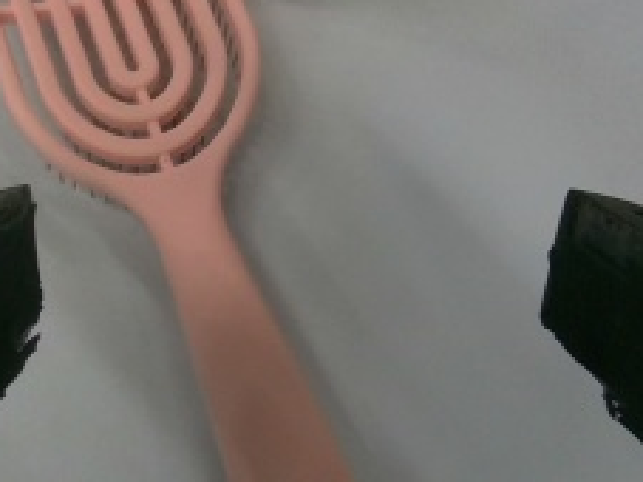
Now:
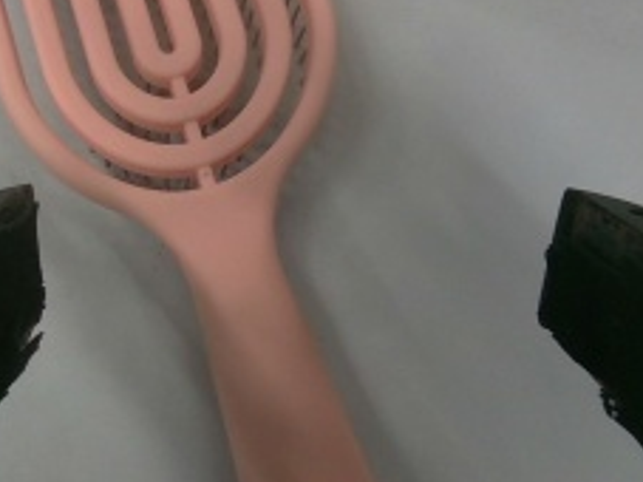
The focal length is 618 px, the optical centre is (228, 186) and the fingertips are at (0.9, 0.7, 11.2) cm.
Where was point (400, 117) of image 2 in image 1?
[322, 119]
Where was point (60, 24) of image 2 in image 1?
[51, 53]
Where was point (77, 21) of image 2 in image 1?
[64, 50]
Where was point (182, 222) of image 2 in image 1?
[150, 200]
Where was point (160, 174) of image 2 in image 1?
[130, 161]
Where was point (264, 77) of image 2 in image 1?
[207, 88]
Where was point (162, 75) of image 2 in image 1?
[129, 87]
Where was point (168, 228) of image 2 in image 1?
[140, 205]
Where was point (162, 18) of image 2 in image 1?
[128, 47]
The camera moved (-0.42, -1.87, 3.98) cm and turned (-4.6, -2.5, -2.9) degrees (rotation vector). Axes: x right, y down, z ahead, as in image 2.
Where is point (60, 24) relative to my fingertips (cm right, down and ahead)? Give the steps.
Match in image 1: (51, 53)
Lens distortion: small
Without the rotation = (51, 53) rotated by (4.6, 2.5, 2.9) degrees = (85, -6)
Shift in y = -6 − 24 = -30 px
Pixels from centre = -6 − 186 = -192 px
Depth = (focal length × move down − pixels from centre × move ahead) / shift = (618 × (-1.87) − (-192) × 3.98) / (-30) = (-1155.66 − (-764.16)) / (-30) = -391.5 / (-30) = 13.1 cm
Right of the camera = (x − centre x) × depth / focal length = (60 − 228) × 13.1 / 618 = -3.6 cm
Down from the camera = (y − centre y) × depth / focal length = (24 − 186) × 13.1 / 618 = -3.4 cm
From the fingertips = (right, down, depth) − fingertips = (-3.6, -3.4, 13.1) − (0.9, 0.7, 11.2) = (-4.5, -4.1, 1.9) cm
If I closed now, would that point be between the fingertips? no
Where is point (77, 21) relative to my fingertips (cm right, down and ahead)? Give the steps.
Match in image 1: (64, 50)
Lens distortion: small
Without the rotation = (64, 50) rotated by (4.6, 2.5, 2.9) degrees = (98, -9)
Shift in y = -9 − 21 = -30 px
Pixels from centre = -9 − 186 = -195 px
Depth = (focal length × move down − pixels from centre × move ahead) / shift = (618 × (-1.87) − (-195) × 3.98) / (-30) = (-1155.66 − (-776.1)) / (-30) = -379.56 / (-30) = 12.7 cm
Right of the camera = (x − centre x) × depth / focal length = (77 − 228) × 12.7 / 618 = -3.1 cm
Down from the camera = (y − centre y) × depth / focal length = (21 − 186) × 12.7 / 618 = -3.4 cm
From the fingertips = (right, down, depth) − fingertips = (-3.1, -3.4, 12.7) − (0.9, 0.7, 11.2) = (-4.0, -4.1, 1.5) cm
If I closed now, would that point be between the fingertips? no
